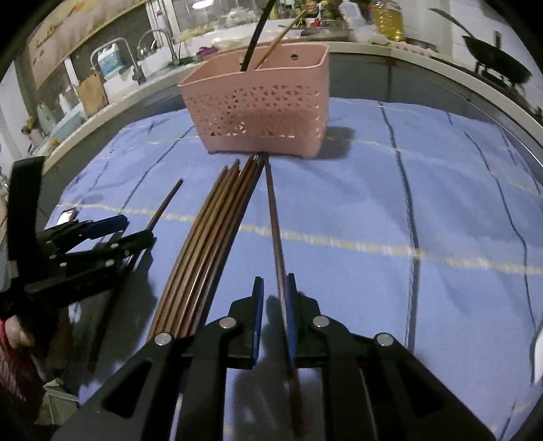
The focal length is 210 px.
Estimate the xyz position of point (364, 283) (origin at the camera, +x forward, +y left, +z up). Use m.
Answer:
(0.132, -0.063, -0.036)

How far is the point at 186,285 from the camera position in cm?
15.0

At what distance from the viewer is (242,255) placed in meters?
0.162

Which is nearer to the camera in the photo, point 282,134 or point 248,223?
point 248,223

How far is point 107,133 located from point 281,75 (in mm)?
768

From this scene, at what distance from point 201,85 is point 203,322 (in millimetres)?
224

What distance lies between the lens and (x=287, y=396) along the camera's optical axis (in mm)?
100

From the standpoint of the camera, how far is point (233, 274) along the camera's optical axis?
15.4 centimetres

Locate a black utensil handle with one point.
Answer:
[256,37]

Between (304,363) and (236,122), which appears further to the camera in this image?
(236,122)

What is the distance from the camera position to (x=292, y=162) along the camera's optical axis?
0.703 feet

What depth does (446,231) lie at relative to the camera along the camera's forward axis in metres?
0.137

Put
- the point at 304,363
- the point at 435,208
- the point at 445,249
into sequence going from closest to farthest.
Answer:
the point at 304,363 → the point at 445,249 → the point at 435,208

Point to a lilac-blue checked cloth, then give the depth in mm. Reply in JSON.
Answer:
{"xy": [441, 203], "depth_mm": 153}

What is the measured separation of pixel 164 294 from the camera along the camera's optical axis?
0.148 metres

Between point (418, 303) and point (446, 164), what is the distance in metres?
0.187

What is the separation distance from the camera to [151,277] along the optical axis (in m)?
0.162

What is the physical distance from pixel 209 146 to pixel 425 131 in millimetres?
323

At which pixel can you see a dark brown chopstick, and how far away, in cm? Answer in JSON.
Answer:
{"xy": [275, 221], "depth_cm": 17.6}

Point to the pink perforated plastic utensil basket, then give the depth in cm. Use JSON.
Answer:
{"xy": [257, 112], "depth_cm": 18.7}

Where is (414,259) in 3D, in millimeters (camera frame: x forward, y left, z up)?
(131, -107, -21)
